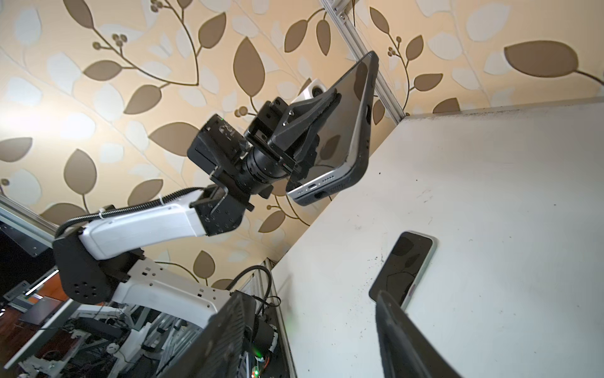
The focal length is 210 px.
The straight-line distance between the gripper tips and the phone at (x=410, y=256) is 37 centimetres.
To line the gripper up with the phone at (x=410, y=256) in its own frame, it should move 19 centimetres to the right and 21 centimetres down.
